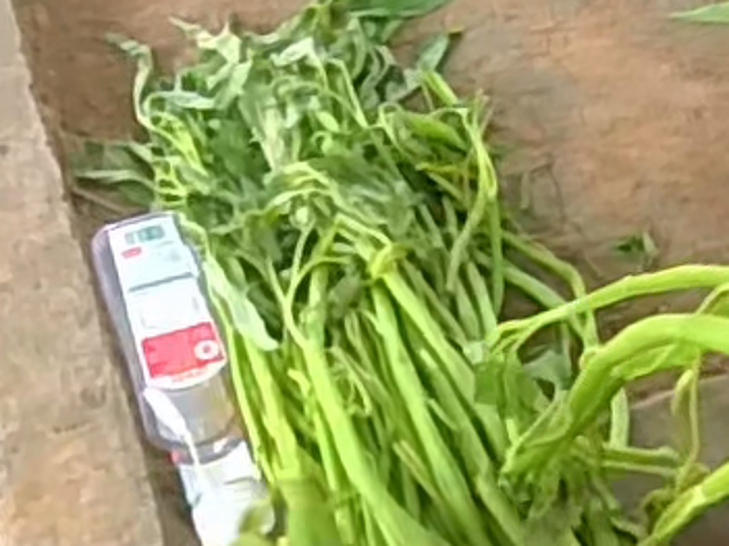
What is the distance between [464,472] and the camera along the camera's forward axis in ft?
1.998

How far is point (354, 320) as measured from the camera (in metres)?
0.677

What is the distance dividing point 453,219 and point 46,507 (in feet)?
0.955

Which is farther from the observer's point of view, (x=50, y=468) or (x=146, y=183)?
(x=146, y=183)

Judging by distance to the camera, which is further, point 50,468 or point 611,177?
point 611,177

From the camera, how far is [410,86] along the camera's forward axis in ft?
2.721

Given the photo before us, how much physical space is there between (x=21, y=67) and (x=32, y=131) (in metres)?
0.060

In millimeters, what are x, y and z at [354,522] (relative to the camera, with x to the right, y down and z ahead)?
(-4, 122, 610)

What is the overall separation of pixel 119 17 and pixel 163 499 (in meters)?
0.418

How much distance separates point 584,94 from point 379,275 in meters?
0.228

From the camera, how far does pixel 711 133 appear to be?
0.793 metres

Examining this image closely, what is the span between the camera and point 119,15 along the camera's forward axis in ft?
3.066

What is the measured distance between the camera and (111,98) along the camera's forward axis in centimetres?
88.3

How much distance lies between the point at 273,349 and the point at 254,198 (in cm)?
12.1

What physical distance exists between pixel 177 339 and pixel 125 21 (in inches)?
13.32

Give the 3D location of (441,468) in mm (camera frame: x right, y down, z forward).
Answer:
(39, 96, 611)

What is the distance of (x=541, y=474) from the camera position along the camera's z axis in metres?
0.498

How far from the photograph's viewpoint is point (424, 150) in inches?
30.57

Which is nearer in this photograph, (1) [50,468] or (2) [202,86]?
(1) [50,468]

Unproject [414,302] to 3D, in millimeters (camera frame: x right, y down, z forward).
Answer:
(28, 16, 681)

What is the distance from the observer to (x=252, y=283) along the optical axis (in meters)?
0.720
